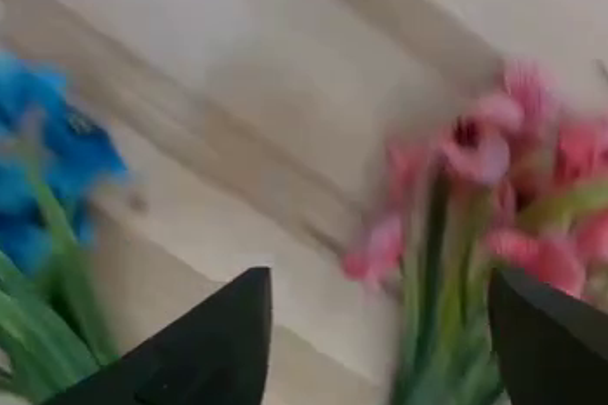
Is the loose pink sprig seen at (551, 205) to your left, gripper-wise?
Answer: Nope.
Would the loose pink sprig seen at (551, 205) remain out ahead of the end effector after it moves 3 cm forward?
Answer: Yep.
